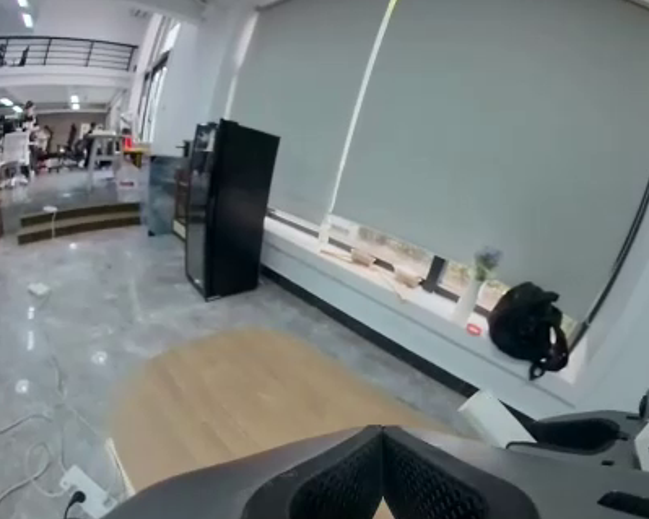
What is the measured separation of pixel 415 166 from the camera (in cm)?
137.3

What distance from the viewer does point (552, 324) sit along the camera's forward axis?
2.537 ft

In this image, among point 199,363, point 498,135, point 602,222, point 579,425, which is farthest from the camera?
point 498,135

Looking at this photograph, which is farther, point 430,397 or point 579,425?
point 430,397

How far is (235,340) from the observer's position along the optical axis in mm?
615

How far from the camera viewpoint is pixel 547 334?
79.8 centimetres

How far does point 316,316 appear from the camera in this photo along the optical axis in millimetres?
1649

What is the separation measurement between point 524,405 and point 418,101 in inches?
71.05

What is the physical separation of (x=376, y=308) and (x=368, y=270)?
0.258 meters

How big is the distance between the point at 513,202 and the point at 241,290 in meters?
1.768

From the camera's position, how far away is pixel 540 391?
790 mm

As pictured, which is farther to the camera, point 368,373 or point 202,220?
point 202,220

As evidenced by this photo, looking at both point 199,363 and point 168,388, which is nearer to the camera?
point 168,388

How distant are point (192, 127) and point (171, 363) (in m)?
3.230

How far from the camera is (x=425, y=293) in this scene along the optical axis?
53.86 inches

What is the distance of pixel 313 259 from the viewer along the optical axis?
1682 mm

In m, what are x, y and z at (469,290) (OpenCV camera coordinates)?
(0.715, 0.137, 1.086)

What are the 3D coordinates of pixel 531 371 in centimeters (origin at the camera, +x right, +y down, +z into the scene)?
(94.0, 49.3, 80.6)

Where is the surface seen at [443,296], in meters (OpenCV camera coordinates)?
(0.718, 0.215, 1.375)

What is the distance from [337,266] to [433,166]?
816 millimetres

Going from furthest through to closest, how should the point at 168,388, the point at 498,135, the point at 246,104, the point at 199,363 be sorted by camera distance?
the point at 246,104 → the point at 498,135 → the point at 199,363 → the point at 168,388

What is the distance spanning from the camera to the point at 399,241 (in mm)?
1488

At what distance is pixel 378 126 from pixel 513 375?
164.7cm
